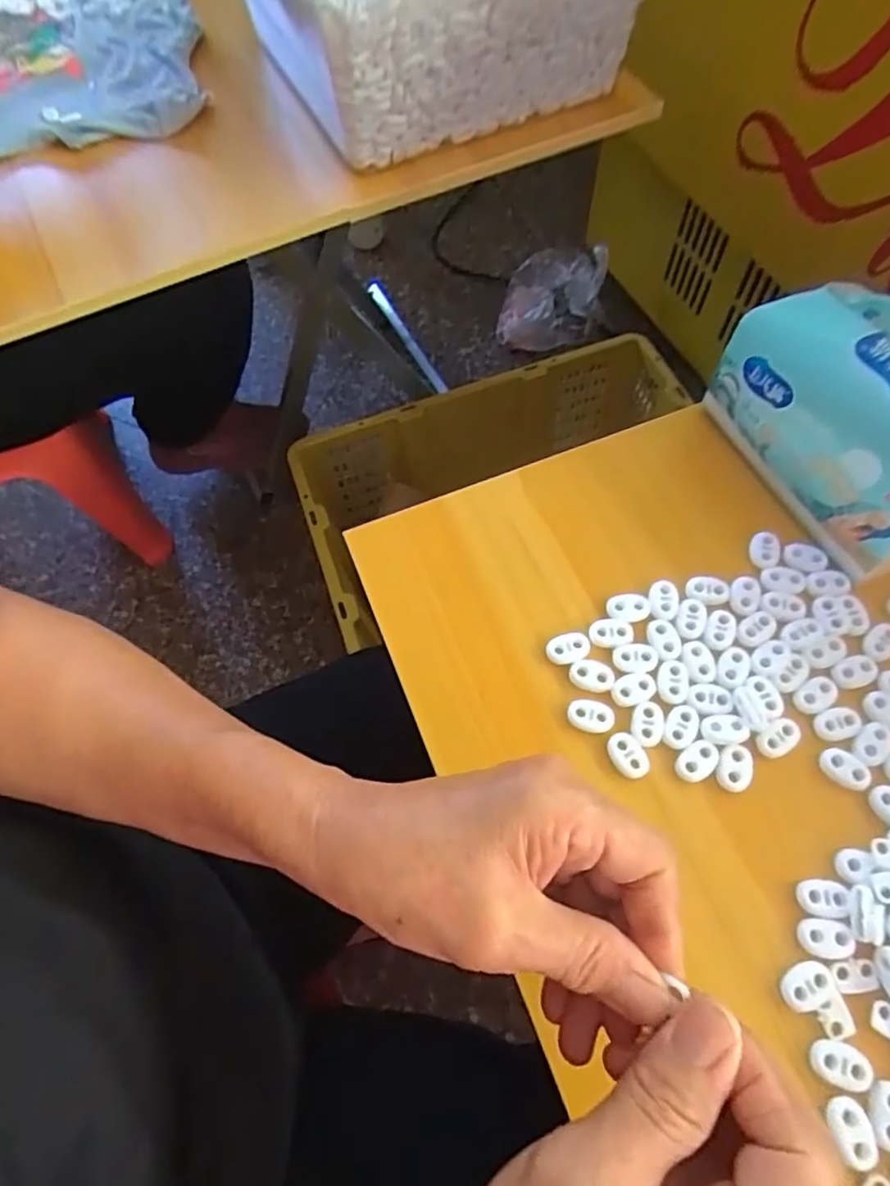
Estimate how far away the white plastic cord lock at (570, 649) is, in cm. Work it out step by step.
Edges: (544, 649), (590, 649)
Physical size ≈ 2.4 cm
Size in pixels = 590 - 544 = 46 px
Focal length ≈ 640 px
Depth = focal length · physical size / size in pixels = 640 · 2.4 / 46 = 33.4 cm
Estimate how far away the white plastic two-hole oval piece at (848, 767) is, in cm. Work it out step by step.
Edges: (820, 753), (869, 786)
Physical size ≈ 2.8 cm
Size in pixels = √((869 - 820)² + (786 - 753)²) = 59 px
Depth = focal length · physical size / size in pixels = 640 · 2.8 / 59 = 30.4 cm
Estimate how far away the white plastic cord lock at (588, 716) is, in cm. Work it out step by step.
Edges: (566, 716), (615, 716)
Physical size ≈ 2.4 cm
Size in pixels = 615 - 566 = 49 px
Depth = focal length · physical size / size in pixels = 640 · 2.4 / 49 = 31.3 cm
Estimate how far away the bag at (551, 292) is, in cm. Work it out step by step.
Edges: (499, 315), (599, 315)
Physical size ≈ 17.4 cm
Size in pixels = 599 - 499 = 100 px
Depth = focal length · physical size / size in pixels = 640 · 17.4 / 100 = 111.4 cm
